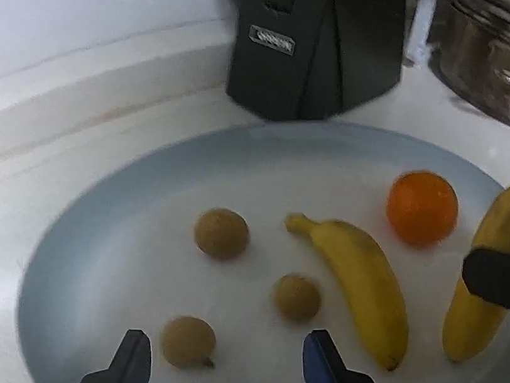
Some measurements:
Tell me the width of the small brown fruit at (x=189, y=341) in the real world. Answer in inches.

It measures about 0.9 in.

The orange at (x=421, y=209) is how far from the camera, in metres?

About 0.198 m.

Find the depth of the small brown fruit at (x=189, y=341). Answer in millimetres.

157 mm or so.

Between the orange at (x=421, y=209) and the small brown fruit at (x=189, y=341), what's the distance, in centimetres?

approx 14.5 cm

